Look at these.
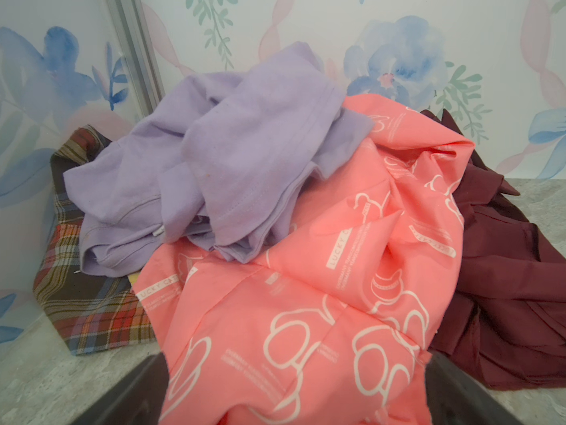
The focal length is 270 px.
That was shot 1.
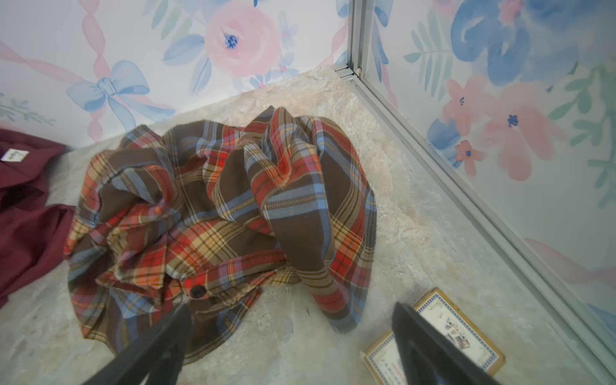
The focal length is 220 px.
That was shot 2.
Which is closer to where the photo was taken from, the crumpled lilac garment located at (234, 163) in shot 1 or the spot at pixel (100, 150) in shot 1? crumpled lilac garment located at (234, 163) in shot 1
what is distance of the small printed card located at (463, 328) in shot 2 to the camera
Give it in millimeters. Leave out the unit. 173
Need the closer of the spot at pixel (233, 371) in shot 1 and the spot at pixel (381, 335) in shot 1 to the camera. spot at pixel (233, 371) in shot 1
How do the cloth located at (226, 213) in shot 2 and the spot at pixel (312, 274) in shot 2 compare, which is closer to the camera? spot at pixel (312, 274) in shot 2
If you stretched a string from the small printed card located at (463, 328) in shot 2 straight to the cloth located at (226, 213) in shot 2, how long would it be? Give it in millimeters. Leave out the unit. 223
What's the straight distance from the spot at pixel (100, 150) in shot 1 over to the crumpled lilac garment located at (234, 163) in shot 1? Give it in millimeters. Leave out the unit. 246
